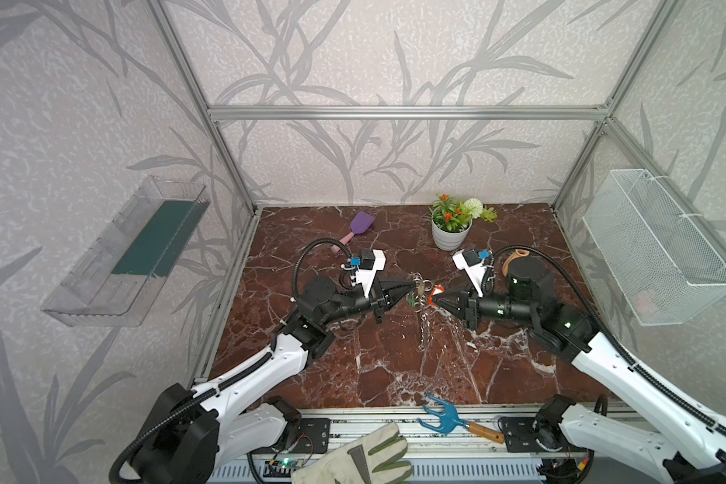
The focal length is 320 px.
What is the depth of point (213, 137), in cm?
99.7
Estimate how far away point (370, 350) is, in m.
0.884
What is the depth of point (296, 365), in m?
0.560
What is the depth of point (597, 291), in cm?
105.2
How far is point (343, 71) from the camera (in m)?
0.891
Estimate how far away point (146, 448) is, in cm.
41.5
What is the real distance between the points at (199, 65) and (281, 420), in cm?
90.5
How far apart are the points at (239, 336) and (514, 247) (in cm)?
77.3
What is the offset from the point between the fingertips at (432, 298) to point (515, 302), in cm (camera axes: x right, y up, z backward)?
13.9, 1.1, 8.9
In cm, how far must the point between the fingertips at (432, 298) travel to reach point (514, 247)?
19.3
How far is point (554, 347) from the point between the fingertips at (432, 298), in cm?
23.9
